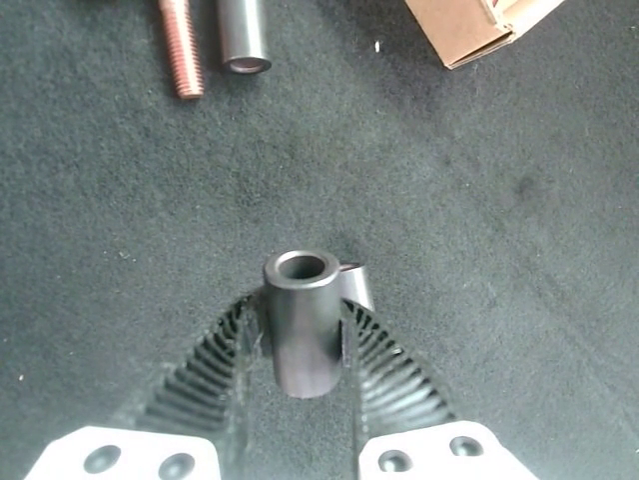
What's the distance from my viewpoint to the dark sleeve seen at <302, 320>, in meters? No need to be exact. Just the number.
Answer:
0.11
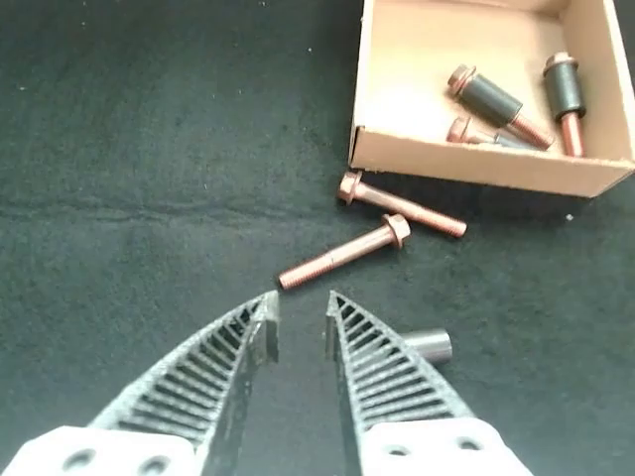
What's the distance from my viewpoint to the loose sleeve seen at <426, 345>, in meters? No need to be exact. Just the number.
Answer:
0.21
